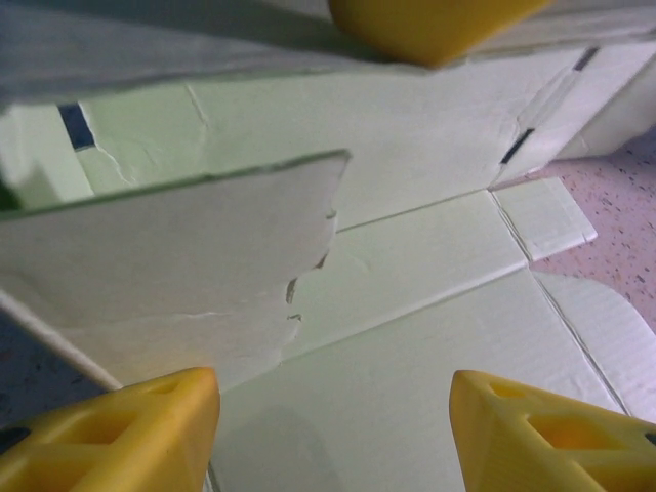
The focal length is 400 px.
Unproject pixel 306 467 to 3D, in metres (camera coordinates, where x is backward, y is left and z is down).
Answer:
(-0.116, 0.006, 0.065)

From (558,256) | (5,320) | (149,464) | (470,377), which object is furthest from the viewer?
(558,256)

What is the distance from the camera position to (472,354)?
0.14m

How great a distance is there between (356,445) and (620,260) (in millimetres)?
148

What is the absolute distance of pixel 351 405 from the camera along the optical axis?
0.416 ft

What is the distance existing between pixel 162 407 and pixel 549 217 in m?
0.18

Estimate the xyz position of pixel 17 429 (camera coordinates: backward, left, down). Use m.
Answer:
(-0.064, 0.050, 0.030)

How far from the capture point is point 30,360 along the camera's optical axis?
114 millimetres

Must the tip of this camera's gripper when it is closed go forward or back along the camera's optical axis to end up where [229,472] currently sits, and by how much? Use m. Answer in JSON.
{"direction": "forward", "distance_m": 0.019}

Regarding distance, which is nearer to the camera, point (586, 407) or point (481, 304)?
point (586, 407)

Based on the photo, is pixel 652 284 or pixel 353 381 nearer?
pixel 353 381

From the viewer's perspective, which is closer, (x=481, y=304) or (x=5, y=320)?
(x=5, y=320)

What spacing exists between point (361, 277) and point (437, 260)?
1.31 inches

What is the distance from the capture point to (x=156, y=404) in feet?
0.24

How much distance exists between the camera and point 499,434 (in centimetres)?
6.7

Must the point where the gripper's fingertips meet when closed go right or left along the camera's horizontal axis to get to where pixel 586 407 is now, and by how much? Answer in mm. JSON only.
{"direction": "right", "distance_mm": 45}

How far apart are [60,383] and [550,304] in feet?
0.57

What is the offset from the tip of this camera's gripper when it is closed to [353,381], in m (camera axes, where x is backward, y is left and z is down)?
(-0.037, -0.007, 0.010)

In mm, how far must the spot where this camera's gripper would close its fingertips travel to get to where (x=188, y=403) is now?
33

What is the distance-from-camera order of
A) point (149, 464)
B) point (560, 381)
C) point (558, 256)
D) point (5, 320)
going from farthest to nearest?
point (558, 256) → point (560, 381) → point (5, 320) → point (149, 464)

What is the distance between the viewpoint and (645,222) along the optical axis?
19.5 cm

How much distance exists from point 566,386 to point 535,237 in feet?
0.21

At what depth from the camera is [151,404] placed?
7.2 cm

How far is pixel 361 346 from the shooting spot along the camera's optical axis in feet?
0.45

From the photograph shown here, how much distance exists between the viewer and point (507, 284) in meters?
0.16

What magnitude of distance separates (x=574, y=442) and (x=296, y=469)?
76mm

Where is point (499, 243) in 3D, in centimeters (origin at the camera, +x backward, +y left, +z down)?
(-17.0, -7.3, -0.1)
